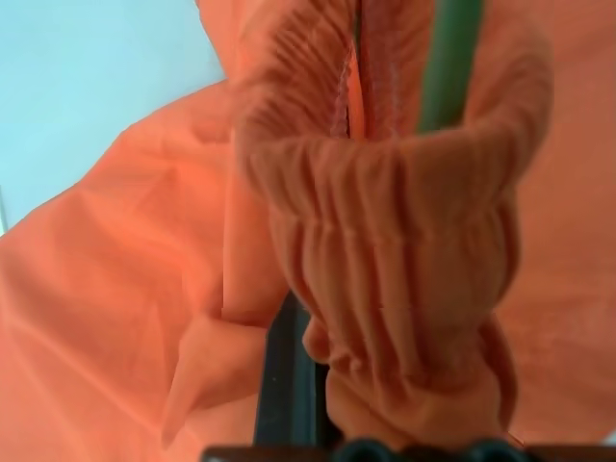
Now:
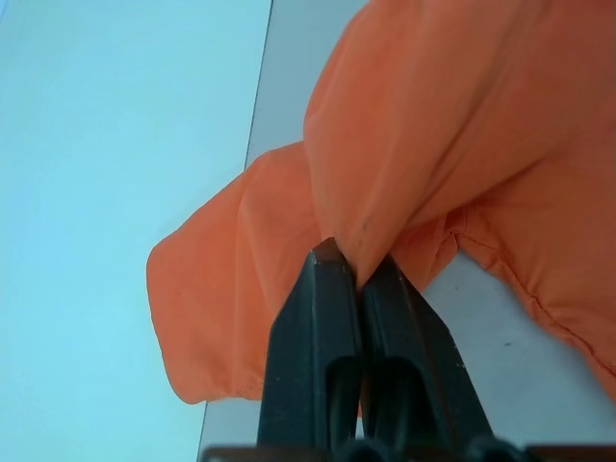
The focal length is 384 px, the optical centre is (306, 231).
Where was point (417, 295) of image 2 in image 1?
on the gripper
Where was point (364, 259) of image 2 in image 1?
moved
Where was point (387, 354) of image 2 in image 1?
on the gripper
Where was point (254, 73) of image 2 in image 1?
out of view
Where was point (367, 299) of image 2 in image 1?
on the gripper
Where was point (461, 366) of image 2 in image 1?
on the gripper
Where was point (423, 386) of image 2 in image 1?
on the gripper
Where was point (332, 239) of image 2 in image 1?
moved
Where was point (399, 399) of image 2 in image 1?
on the gripper
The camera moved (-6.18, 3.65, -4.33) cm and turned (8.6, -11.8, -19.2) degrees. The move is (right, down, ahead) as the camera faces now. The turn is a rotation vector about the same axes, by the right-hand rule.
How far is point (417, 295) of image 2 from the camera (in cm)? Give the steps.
Match in image 1: it moves with the camera, so can't triangulate
Depth by eye ≈ 7.2 cm
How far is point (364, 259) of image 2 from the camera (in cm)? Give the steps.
Match in image 1: it moved, so can't triangulate
Depth by eye ≈ 7.2 cm
